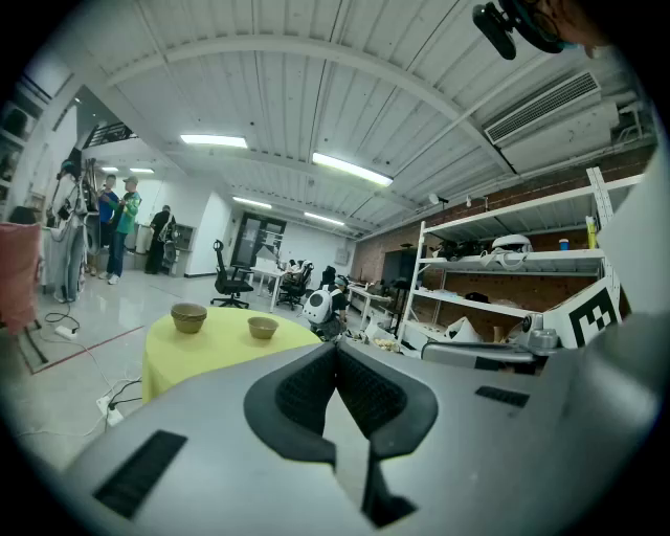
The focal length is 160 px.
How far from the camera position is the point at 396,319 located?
2.96 metres

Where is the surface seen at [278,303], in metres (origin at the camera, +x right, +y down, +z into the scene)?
(-1.324, 0.927, 3.742)

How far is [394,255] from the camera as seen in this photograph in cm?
309.2

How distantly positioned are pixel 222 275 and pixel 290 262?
344.1cm

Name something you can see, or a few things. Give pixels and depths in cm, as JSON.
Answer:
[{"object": "bowls", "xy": [188, 318], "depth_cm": 37.2}]

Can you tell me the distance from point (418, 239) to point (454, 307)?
175.5 centimetres

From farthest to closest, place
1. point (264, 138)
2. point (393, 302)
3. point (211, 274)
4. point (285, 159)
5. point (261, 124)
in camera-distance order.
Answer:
1. point (211, 274)
2. point (393, 302)
3. point (285, 159)
4. point (264, 138)
5. point (261, 124)

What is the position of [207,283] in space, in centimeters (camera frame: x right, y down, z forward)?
(-328.2, 46.7, 353.8)

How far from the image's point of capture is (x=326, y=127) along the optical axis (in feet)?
6.09

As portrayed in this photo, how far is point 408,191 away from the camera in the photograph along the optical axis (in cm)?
295.8

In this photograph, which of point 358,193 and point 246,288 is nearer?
point 246,288

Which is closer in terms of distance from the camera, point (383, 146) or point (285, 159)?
point (383, 146)

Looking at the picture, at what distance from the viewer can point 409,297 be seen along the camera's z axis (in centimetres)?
208.7

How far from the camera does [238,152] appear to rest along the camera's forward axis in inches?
96.91

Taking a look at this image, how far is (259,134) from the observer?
210.5cm

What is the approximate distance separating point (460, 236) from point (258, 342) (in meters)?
2.58

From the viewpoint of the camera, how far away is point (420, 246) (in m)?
2.14

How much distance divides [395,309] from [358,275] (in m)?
2.73
